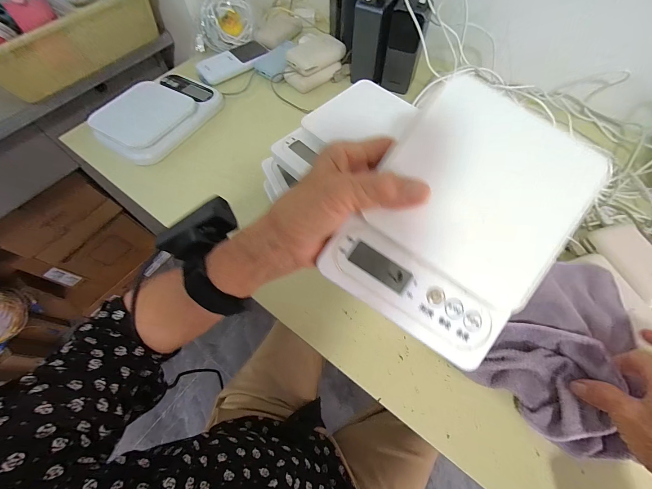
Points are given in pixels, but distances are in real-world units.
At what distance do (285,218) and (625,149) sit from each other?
0.59m

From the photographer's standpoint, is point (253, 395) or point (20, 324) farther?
point (20, 324)

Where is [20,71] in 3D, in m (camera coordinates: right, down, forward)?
(-0.553, -0.314, 0.510)

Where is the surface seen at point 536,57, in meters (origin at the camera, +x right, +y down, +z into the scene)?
(0.411, -0.367, 0.551)

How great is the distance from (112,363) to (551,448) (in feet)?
1.38

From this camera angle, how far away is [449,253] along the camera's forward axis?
187 mm

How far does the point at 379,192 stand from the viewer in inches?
6.96

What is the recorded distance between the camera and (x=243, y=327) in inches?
40.57

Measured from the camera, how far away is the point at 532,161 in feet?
0.61

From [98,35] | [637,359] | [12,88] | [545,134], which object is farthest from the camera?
[98,35]

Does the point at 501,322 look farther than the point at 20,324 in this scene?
No

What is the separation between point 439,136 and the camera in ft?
0.62

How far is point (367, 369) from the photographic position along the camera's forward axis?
0.31 meters

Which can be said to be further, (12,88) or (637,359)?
(12,88)

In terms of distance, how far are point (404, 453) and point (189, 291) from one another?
1.534 ft

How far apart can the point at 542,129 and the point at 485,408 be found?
0.880ft

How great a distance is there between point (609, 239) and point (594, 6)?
422 millimetres

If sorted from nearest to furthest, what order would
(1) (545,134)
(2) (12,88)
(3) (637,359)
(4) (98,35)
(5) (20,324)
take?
(1) (545,134) → (3) (637,359) → (2) (12,88) → (4) (98,35) → (5) (20,324)

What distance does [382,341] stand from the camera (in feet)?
1.06

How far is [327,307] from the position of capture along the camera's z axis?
34.7 centimetres

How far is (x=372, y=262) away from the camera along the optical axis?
0.20 meters

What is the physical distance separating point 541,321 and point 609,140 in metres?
0.39

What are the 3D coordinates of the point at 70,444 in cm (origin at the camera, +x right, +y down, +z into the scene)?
(-16.6, 13.1, 18.3)
